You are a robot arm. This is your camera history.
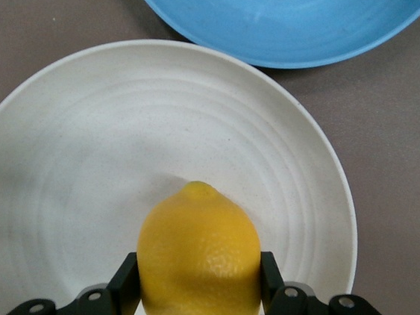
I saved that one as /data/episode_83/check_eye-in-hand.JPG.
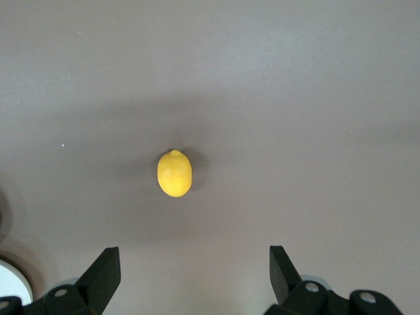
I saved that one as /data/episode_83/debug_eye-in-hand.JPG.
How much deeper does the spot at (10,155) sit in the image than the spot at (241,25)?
7.7 cm
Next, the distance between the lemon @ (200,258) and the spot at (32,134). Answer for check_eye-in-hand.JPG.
11.9 cm
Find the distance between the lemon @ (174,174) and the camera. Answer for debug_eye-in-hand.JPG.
45.2 cm
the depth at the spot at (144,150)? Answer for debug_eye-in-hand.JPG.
50.2 cm
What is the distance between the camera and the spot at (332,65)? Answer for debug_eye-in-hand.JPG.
45.0 cm
